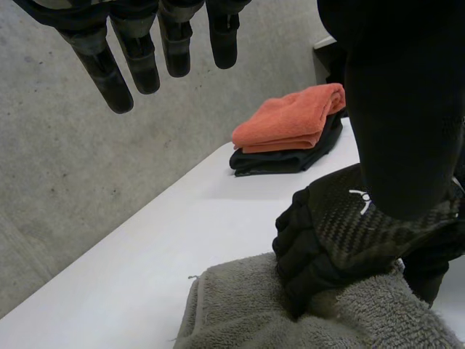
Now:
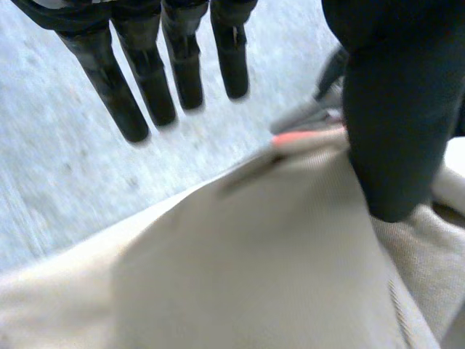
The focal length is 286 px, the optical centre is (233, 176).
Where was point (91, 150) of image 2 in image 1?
[71, 170]
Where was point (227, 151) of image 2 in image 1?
[194, 144]
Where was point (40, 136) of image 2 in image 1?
[20, 168]
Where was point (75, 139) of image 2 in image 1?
[54, 164]
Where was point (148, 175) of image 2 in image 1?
[128, 182]
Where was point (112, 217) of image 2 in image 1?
[104, 227]
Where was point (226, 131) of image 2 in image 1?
[191, 126]
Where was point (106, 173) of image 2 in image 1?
[89, 189]
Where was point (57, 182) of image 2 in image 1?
[47, 207]
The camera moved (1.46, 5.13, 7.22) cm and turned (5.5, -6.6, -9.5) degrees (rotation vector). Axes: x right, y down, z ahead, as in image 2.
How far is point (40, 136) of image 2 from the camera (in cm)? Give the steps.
In image 1: (20, 168)
Lens distortion: small
With the camera's turn undone = (20, 168) rotated by (-5.5, 6.6, 9.5) degrees = (70, 165)
Shift in x = 70 - 40 = 30 px
Pixels from centre = 70 - 233 = -163 px
Depth = (focal length · move right - pixels from centre · move ahead) / shift = (286 · 1.46 - (-163) · 7.22) / 30 = (417.56 - (-1176.86)) / 30 = 1594.42 / 30 = 53.1 cm
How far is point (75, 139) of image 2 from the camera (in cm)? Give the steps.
In image 1: (54, 164)
Lens distortion: small
With the camera's turn undone = (54, 164) rotated by (-5.5, 6.6, 9.5) degrees = (99, 166)
Shift in y = 166 - 139 = 27 px
Pixels from centre = 166 - 176 = -10 px
Depth = (focal length · move down - pixels from centre · move ahead) / shift = (286 · 5.13 - (-10) · 7.22) / 27 = (1467.18 - (-72.2)) / 27 = 1539.38 / 27 = 57.0 cm
